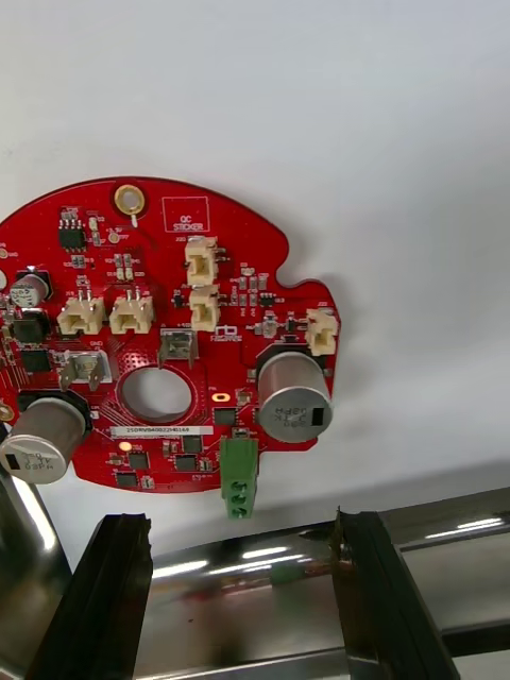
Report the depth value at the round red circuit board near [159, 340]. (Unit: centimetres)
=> It's roughly 10.1 centimetres from the lens.
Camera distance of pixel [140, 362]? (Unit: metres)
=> About 0.104 metres.
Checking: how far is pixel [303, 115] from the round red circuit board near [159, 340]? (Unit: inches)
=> Approximately 2.4 inches.
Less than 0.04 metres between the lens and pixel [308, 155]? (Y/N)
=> N
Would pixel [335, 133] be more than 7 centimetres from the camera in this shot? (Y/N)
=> Y
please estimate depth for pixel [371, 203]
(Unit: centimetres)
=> I'd say 10.0 centimetres.
